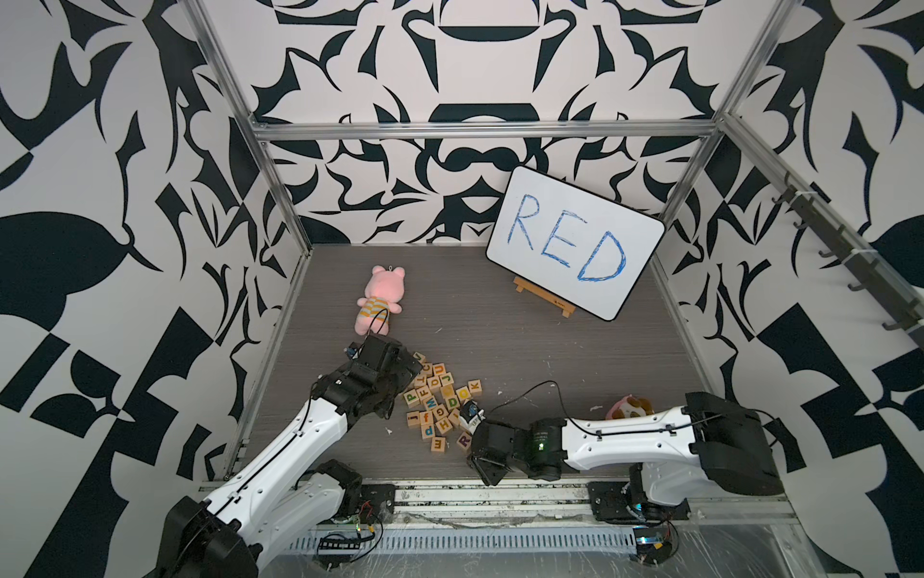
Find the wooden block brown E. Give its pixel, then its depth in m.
(438, 444), 0.810 m
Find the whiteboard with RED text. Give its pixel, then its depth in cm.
(591, 251), 95.1 cm
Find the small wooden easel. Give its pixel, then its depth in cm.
(568, 308), 101.9 cm
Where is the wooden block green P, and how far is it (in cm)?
(411, 398), 87.4 cm
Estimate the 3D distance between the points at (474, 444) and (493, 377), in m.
0.330
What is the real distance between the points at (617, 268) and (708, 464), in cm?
58.0
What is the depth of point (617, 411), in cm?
83.6
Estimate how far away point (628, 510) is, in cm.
74.1
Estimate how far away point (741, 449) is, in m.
0.455
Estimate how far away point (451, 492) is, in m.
0.774
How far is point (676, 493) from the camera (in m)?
0.584
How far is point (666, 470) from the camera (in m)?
0.584
